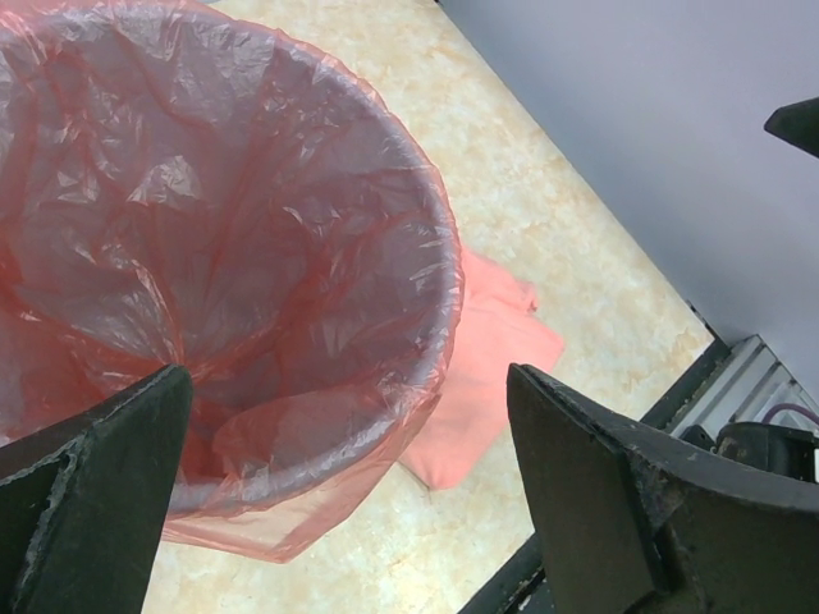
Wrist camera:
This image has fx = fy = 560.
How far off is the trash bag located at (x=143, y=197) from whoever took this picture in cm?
33.5cm.
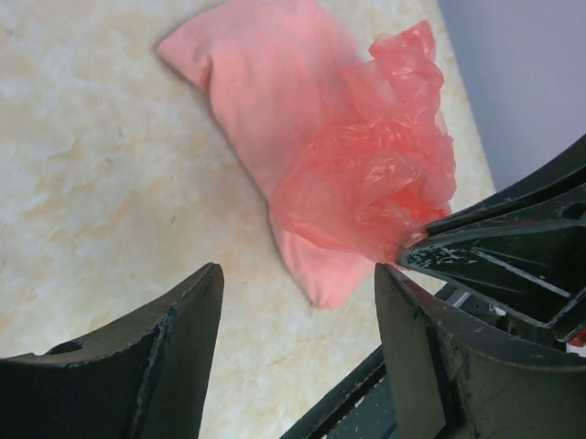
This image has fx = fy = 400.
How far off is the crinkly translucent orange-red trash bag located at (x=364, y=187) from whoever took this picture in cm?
21.8cm.
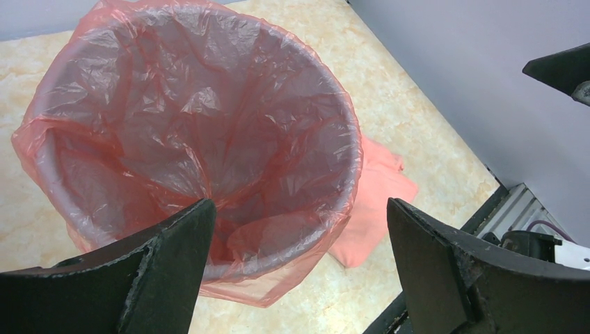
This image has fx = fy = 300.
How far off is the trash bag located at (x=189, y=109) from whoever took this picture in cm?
33.6cm.
